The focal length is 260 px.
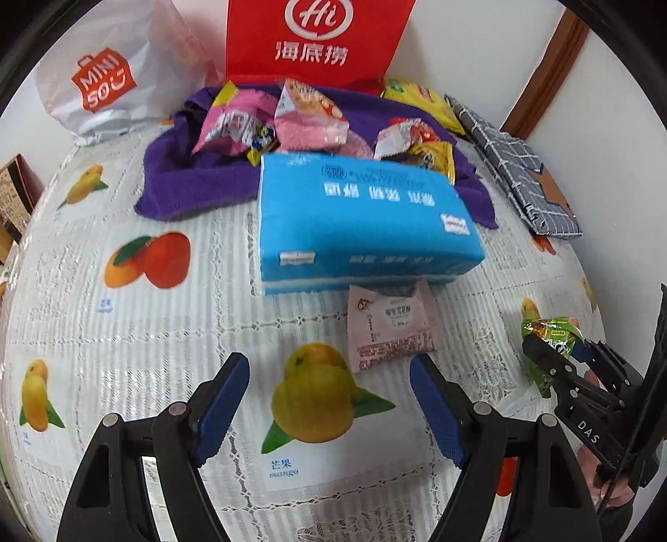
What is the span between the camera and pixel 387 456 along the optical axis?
13.5cm

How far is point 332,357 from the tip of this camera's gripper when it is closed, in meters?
0.032

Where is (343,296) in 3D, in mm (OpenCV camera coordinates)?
(10, 4, 183)

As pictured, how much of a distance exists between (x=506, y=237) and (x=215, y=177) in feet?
1.067

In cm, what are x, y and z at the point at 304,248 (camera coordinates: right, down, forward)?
(-1.2, -2.1, 12.8)

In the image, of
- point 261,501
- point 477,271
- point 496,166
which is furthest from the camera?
point 496,166

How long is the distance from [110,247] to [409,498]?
0.302m

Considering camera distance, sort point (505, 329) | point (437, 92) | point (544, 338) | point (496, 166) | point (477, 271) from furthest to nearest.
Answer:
point (437, 92) > point (496, 166) > point (477, 271) > point (505, 329) > point (544, 338)

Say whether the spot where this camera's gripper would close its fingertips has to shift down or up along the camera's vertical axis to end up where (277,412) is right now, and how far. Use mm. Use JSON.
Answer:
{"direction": "down", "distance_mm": 38}

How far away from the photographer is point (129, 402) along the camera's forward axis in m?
0.117

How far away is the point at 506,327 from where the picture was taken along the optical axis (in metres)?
0.204

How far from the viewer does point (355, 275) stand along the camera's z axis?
0.525 ft

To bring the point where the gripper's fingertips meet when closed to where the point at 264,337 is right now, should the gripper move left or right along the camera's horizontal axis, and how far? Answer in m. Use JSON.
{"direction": "left", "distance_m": 0.041}

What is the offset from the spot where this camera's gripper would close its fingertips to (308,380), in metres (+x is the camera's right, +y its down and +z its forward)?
(-0.013, 0.021, 0.021)

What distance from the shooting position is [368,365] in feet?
0.500

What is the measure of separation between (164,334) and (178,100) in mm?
312

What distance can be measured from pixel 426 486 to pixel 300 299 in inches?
6.42

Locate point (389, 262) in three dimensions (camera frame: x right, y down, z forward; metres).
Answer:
(0.035, -0.017, 0.148)

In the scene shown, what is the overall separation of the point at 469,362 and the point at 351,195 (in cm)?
15.5

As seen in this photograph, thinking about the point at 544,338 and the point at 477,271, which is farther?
the point at 477,271

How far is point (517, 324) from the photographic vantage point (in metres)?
0.209

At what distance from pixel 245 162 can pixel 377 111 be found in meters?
0.228

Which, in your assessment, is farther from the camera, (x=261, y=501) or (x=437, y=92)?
(x=437, y=92)

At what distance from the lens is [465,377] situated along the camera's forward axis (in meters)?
0.171

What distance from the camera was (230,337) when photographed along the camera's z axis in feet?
0.507

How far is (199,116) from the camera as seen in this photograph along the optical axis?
21.2 centimetres
